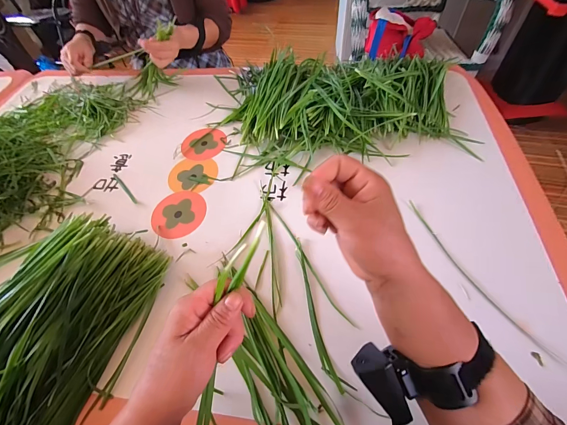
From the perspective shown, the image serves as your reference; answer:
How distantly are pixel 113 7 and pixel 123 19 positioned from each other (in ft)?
0.104

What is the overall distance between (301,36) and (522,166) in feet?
6.995

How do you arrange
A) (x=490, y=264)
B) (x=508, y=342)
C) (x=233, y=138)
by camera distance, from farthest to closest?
1. (x=233, y=138)
2. (x=490, y=264)
3. (x=508, y=342)

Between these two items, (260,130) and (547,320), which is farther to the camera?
(260,130)

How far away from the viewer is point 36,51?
1952mm

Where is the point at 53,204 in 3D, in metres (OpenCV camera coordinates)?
(-0.425, -0.014, 0.512)

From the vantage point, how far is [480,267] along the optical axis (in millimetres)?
446

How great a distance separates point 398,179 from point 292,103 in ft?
0.794

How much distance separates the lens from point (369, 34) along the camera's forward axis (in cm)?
133.9

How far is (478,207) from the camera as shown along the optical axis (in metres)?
0.482

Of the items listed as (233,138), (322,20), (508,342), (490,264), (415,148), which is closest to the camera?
(508,342)

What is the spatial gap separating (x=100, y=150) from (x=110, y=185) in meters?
0.115

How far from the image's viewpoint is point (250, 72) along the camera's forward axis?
0.742 meters

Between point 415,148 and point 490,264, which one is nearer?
point 490,264

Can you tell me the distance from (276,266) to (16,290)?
13.28 inches

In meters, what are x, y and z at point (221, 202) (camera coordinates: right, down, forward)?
(-0.110, -0.018, 0.502)

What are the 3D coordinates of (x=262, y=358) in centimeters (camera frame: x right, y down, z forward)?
(-2.7, 17.9, 35.0)

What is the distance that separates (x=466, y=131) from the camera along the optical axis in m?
0.562

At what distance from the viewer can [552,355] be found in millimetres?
348

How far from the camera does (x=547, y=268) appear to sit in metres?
0.408

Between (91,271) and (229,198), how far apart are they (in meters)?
0.234

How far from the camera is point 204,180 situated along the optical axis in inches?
21.18

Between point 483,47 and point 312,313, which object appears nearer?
point 312,313
